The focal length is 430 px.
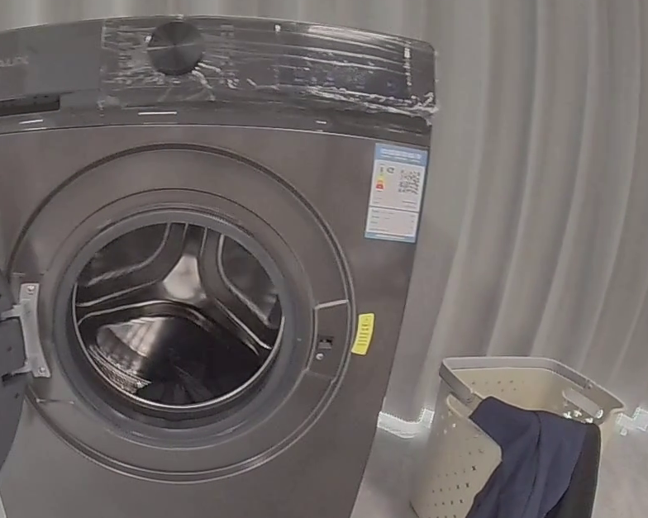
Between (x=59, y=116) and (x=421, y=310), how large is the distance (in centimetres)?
103.5

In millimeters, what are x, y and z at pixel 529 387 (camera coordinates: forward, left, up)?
(1023, -512, -278)

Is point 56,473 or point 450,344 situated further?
point 450,344

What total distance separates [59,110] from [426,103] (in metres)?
0.409

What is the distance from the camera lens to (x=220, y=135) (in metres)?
0.477

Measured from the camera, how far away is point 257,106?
1.579 feet

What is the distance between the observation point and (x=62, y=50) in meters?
0.414

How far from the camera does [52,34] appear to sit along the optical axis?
0.411 metres

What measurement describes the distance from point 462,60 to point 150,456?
3.785 feet

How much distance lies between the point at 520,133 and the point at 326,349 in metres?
0.953

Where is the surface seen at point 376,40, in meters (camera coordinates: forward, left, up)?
(0.506, -0.070, 0.252)

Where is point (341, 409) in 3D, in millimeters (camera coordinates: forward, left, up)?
(582, -31, -203)

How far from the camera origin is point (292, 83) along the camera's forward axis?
48.0 centimetres

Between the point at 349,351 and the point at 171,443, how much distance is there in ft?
0.913

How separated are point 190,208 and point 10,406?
330mm

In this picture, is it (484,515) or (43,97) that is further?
(484,515)

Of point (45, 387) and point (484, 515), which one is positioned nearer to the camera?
point (45, 387)

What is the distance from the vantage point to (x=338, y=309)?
55.8 centimetres

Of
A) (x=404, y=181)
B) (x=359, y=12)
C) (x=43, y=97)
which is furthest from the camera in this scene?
(x=359, y=12)

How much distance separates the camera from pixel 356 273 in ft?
1.803

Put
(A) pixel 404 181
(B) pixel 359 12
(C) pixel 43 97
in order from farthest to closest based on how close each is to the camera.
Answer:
(B) pixel 359 12
(A) pixel 404 181
(C) pixel 43 97

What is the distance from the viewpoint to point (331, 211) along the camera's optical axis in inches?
20.76

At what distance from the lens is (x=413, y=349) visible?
1.260 m
